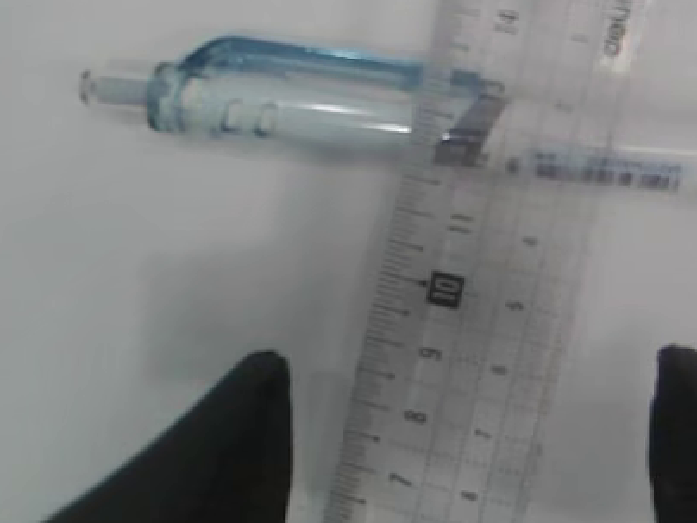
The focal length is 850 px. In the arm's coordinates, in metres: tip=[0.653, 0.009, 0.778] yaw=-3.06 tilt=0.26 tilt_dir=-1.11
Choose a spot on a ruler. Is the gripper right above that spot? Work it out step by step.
Ruler: at (471, 321)
Where the gripper would land: (477, 383)
Gap right in the picture ≈ -0.001 m
Gap up in the picture ≈ 0.010 m
Picture right, in the arm's axes = (cos(yaw), sin(yaw)) = (cos(-3.06), sin(-3.06)) = (-0.997, -0.082)
Picture up, in the arm's axes = (-sin(yaw), cos(yaw)) = (0.082, -0.997)
Move = gap right × picture right + gap up × picture up = -0.001 × (-0.997, -0.082) + 0.010 × (0.082, -0.997) = (0.002, -0.010) m
Goal = tip + move = (0.653, 0.009) + (0.002, -0.010) = (0.655, -0.001) m
Distance to move = √(0.002² + (-0.010)²) = 0.010 m
Lined up (within 0.02 m)? 0.010 < 0.02, so yes
